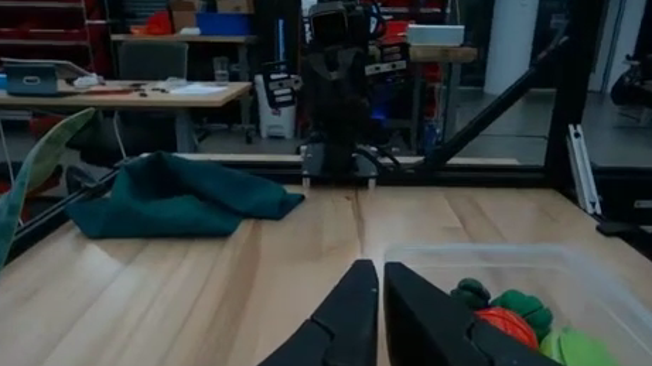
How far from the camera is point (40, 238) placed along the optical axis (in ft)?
1.859

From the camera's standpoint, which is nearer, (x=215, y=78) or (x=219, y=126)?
(x=215, y=78)

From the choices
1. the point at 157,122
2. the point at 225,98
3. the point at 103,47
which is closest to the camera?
the point at 225,98

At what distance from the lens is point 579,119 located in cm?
73.5

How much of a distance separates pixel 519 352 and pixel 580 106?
2.575ft

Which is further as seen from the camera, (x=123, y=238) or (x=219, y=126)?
(x=219, y=126)

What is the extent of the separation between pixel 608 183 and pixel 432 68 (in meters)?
2.842

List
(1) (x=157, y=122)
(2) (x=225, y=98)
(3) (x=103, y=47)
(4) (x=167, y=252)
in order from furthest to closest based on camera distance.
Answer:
1. (3) (x=103, y=47)
2. (1) (x=157, y=122)
3. (2) (x=225, y=98)
4. (4) (x=167, y=252)

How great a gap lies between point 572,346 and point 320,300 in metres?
0.218

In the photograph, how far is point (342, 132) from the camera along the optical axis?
2.465 feet

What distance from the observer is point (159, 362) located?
1.144 ft

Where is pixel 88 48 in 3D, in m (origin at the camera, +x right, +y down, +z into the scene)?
(-2.489, -1.402, 4.912)

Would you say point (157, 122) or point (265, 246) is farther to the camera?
point (157, 122)

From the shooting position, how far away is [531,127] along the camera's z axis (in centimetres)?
363.9

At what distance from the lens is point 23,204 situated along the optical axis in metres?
0.152

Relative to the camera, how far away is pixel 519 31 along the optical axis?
5.155 m

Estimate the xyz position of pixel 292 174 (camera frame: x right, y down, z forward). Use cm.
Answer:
(-5.8, -1.4, 79.4)

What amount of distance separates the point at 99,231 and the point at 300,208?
10.40 inches

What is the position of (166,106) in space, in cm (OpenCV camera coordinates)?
(-78.0, -37.0, 227.6)

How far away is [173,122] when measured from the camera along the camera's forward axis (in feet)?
9.102

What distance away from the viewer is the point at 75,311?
1.361ft

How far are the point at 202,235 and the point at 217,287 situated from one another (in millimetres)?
138

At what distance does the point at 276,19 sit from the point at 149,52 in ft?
7.063
